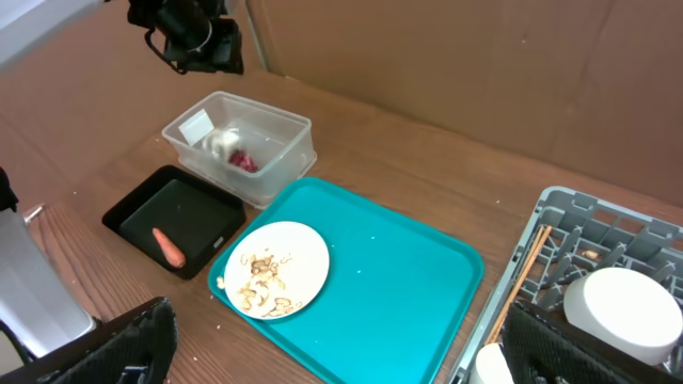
> Is the shallow black tray's width bigger than 40 cm?
[A] No [B] Yes
[A] No
> Estimate the true distance between the shallow black tray seen at (204, 214) and the small orange carrot seen at (167, 245).
[A] 3.0 cm [B] 4.6 cm [C] 10.8 cm [D] 7.0 cm
[C] 10.8 cm
> What's the range from the camera to the shallow black tray?
[A] 33.9 cm [B] 73.5 cm
[B] 73.5 cm
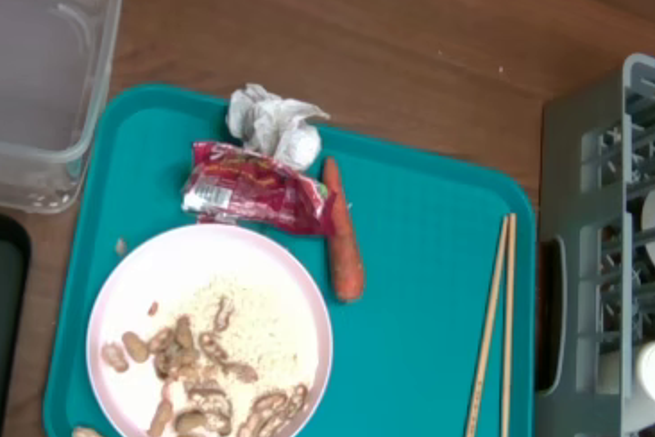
> Is the paper ball's width bigger than 10 cm?
[A] No [B] Yes
[A] No
> Estimate the true distance between the white plate seen at (154, 278) and the paper ball seen at (272, 124).
[A] 14.9 cm [B] 28.7 cm
[A] 14.9 cm
> What's the range from the camera to the white plate?
[A] 92.6 cm [B] 30.7 cm [C] 64.1 cm [D] 44.4 cm
[D] 44.4 cm
